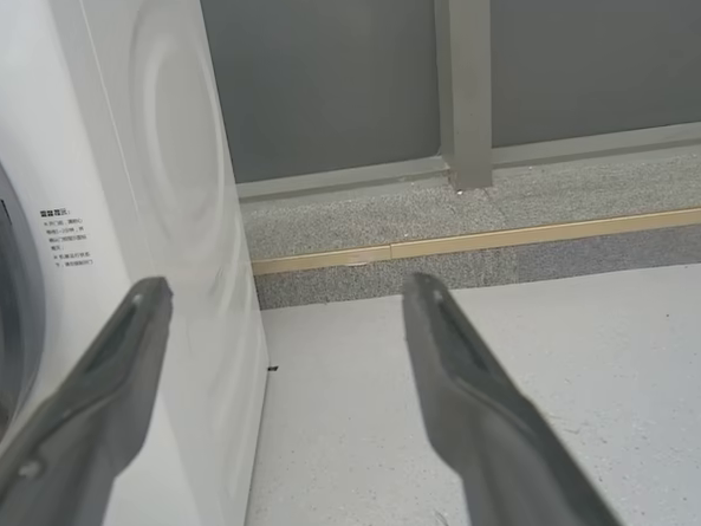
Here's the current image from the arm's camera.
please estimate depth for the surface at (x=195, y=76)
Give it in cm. 66.5
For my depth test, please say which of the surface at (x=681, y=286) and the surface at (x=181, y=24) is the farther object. surface at (x=681, y=286)
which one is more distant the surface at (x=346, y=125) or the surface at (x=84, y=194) surface at (x=346, y=125)
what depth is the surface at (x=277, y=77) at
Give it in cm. 128.1
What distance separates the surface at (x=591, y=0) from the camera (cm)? 123.4
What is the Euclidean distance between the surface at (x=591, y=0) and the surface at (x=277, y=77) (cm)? 68.7
